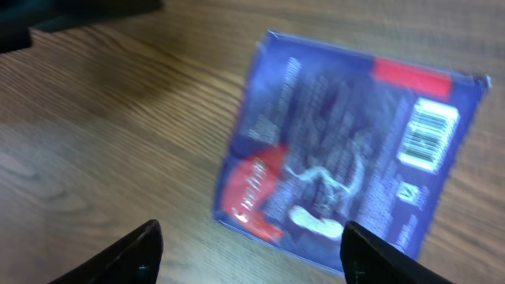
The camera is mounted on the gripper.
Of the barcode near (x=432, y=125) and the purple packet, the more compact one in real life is the barcode.
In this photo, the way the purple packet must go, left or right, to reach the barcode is right.
